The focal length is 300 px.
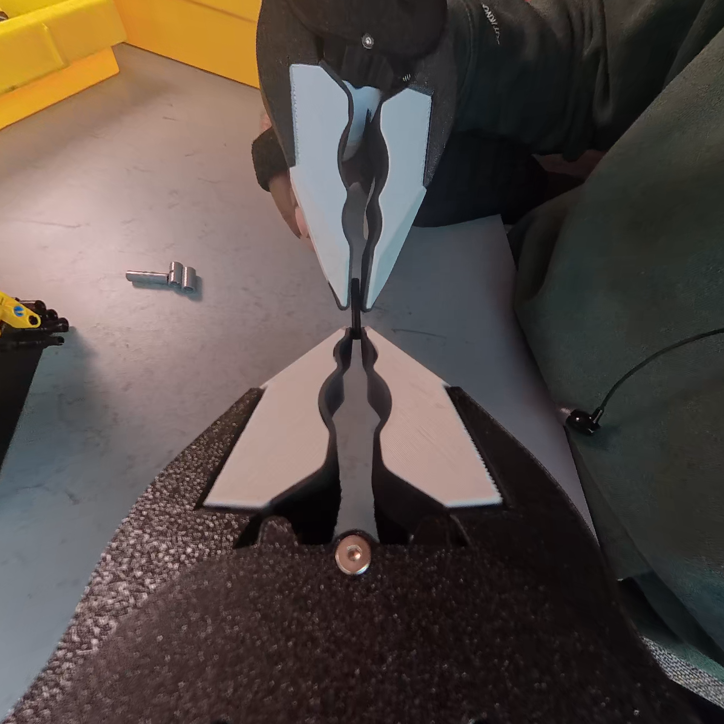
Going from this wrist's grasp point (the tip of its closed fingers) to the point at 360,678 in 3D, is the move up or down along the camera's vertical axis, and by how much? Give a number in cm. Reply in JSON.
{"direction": "down", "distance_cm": 5.6}

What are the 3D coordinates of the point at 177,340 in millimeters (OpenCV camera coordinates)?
(-111, -13, 182)

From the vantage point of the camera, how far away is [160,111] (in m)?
0.271

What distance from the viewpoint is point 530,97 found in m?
0.246

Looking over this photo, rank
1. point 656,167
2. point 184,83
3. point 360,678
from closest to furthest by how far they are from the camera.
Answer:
point 360,678, point 656,167, point 184,83

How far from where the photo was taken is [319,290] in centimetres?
21.2

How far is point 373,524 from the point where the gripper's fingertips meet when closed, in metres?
0.097

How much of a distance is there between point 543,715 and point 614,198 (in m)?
0.221

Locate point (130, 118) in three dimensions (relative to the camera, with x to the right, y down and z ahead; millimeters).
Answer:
(-199, -209, 261)

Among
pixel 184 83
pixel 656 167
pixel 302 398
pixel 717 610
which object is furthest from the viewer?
pixel 184 83

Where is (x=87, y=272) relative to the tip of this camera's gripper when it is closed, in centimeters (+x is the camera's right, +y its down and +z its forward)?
(-17.5, -4.3, 4.1)

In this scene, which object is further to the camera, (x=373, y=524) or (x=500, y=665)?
(x=373, y=524)

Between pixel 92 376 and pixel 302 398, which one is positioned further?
pixel 92 376

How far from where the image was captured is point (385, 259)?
0.484 ft

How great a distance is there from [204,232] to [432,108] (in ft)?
0.552

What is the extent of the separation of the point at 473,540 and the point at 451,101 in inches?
7.14

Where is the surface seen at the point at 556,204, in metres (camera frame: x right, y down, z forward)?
(0.157, -0.128, 0.246)

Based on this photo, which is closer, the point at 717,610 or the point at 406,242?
the point at 717,610

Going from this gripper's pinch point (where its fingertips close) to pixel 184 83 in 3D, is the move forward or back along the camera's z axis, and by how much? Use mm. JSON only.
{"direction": "forward", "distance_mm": 140}

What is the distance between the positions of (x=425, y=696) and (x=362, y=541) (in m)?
0.021

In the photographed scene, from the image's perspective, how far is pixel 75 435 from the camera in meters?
0.153

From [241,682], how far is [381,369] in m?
0.080

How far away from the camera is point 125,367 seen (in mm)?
171

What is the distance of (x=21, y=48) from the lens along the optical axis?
21.2cm

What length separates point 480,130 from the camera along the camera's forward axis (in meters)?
0.266

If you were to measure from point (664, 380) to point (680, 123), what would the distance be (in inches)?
4.88

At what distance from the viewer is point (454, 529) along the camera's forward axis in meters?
0.060
